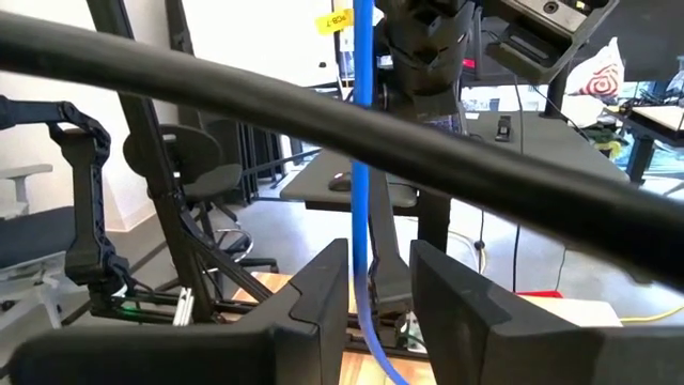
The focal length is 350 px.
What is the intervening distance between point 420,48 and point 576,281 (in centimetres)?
208.6

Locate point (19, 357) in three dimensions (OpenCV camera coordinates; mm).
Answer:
(-34, 17, 35)

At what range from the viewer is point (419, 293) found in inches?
3.63

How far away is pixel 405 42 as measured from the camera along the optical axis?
23.1 cm

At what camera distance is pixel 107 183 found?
2502 millimetres

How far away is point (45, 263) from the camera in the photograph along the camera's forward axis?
1617 millimetres

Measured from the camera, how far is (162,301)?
73.4 centimetres

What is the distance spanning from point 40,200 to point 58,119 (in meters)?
1.952

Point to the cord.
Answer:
(360, 214)

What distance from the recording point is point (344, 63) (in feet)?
9.640

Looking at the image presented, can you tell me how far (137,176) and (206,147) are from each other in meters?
1.591

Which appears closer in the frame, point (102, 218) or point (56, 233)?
point (102, 218)

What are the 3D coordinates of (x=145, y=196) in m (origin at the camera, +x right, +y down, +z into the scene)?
(-1.692, 0.026, 2.851)

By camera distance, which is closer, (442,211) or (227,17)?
(442,211)

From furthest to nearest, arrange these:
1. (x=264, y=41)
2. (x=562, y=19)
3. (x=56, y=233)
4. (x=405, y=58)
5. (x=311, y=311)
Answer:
(x=264, y=41), (x=56, y=233), (x=405, y=58), (x=562, y=19), (x=311, y=311)

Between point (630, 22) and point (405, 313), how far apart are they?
311.0 cm

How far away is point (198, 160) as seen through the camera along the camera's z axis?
5.201 ft

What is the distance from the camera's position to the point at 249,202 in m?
2.958
